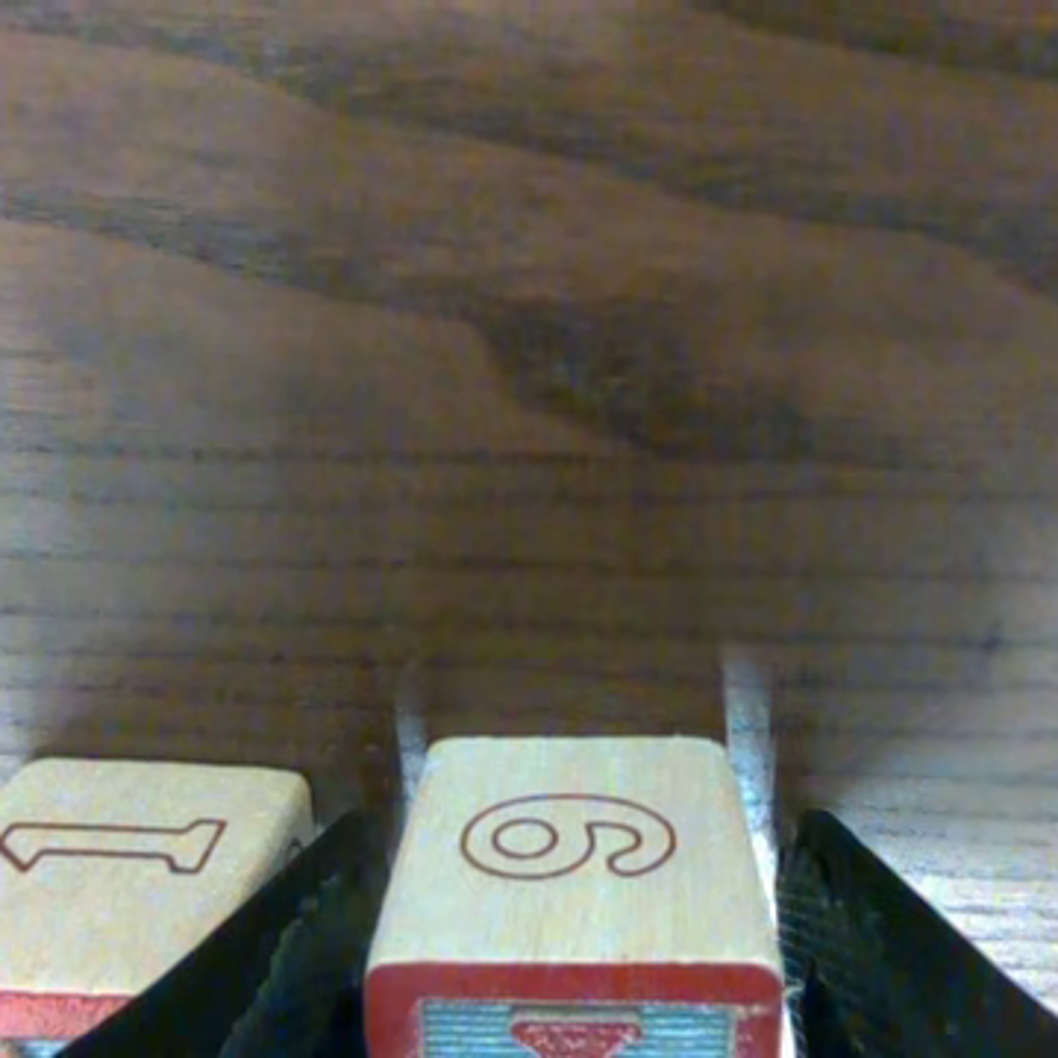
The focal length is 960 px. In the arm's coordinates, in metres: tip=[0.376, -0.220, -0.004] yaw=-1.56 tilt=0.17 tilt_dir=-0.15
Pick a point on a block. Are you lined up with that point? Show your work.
Block: at (574, 938)
Where the gripper would land: (567, 843)
Error right in the image ≈ 0.000 m
Error up in the image ≈ 0.010 m (as if seen from straight overhead; perspective puts the point's pixel below the landing spot)
Image right, in the arm's axes = (cos(yaw), sin(yaw)) = (cos(-1.56), sin(-1.56)) = (0.011, -1.000)
Image up, in the arm's axes = (-sin(yaw), cos(yaw)) = (1.000, 0.011)
Move = error right · image right + error up · image up = 0.000 · (0.011, -1.000) + 0.010 · (1.000, 0.011) = (0.010, 0.000) m
Target = tip + move = (0.376, -0.220) + (0.010, 0.000) = (0.386, -0.220) m
Distance to move = √(0.010² + 0.000²) = 0.010 m
Lined up (within 0.02 m)? 0.010 < 0.02, so yes
